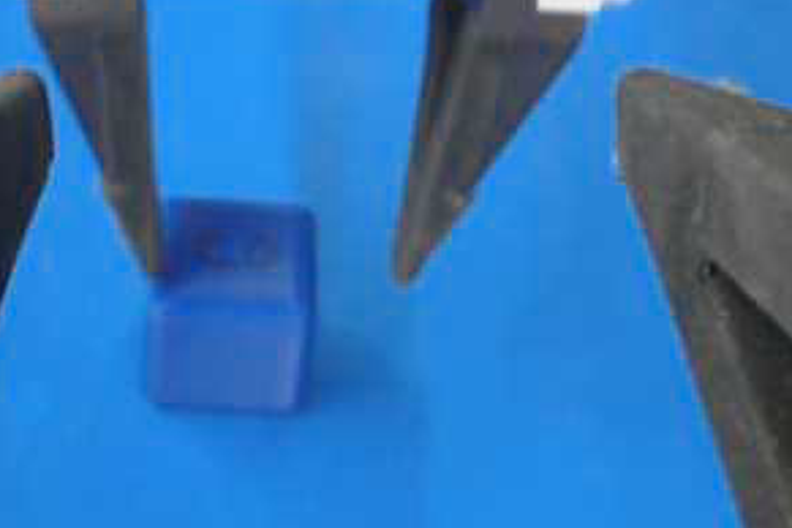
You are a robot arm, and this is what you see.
What is the depth value of the block at pixel (235, 295) in centimetres? No need to be exact. Spell it out.
Forty-three centimetres.

What's the block at pixel (235, 295)'s width in centimetres? No need to be exact. Spell it out.
Four centimetres.

